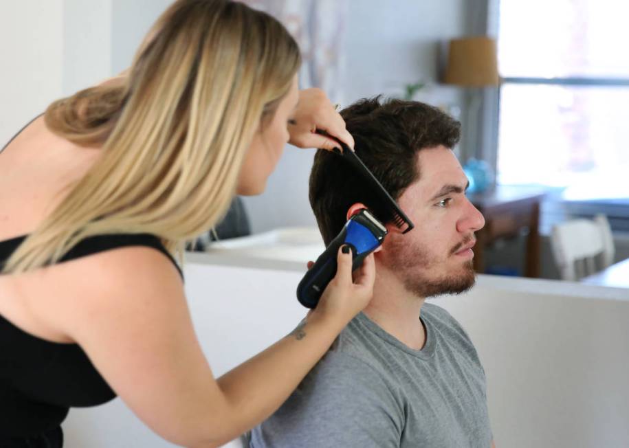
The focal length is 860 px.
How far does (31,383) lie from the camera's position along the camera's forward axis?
0.87 m

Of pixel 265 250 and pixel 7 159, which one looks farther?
pixel 265 250

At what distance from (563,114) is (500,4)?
0.84 m

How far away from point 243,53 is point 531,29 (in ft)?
16.2

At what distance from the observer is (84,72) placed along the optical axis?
2.15 meters

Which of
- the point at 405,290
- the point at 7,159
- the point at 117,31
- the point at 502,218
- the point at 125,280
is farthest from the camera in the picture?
the point at 502,218

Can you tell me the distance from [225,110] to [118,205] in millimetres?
137

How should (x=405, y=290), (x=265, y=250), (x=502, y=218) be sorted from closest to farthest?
(x=405, y=290) < (x=265, y=250) < (x=502, y=218)

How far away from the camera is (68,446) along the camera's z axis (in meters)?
2.09

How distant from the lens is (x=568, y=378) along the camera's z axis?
1.69 metres

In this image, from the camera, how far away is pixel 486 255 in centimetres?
553

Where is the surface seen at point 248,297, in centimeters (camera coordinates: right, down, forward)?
(-15, 16, 191)

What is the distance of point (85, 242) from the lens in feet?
2.66

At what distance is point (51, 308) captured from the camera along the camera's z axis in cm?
83

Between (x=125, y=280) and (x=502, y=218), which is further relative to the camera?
(x=502, y=218)

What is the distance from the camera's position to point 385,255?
1.28 meters

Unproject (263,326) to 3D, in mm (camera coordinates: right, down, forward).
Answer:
(-112, 224, 1897)

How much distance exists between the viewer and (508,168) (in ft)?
18.5

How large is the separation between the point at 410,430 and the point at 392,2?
3.88 meters

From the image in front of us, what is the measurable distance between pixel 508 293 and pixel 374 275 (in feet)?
2.30

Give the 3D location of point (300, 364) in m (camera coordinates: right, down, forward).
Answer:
(-0.02, 0.16, 0.95)

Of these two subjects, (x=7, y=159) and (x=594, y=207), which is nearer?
(x=7, y=159)

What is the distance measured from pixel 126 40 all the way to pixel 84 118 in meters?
1.35
